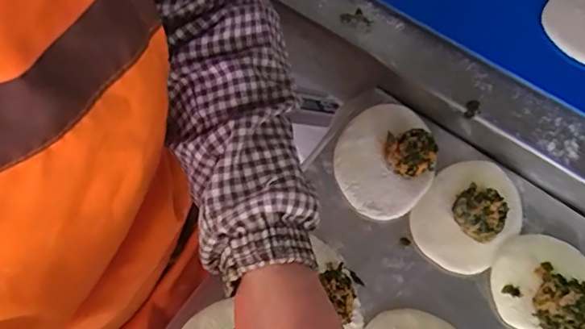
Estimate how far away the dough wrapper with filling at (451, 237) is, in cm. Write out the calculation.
Endpoints: (503, 171), (429, 258)
Real size ≈ 9.5 cm
Size in the image = sqrt((503 - 429)^2 + (258 - 171)^2) = 114 px
Focal length ≈ 530 px
Depth = focal length * real size / size in the image = 530 * 9.5 / 114 = 44.2 cm
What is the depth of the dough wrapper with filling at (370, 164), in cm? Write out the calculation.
Endpoints: (383, 103), (383, 220)
Real size ≈ 10.1 cm
Size in the image = 220 - 103 = 117 px
Depth = focal length * real size / size in the image = 530 * 10.1 / 117 = 45.8 cm
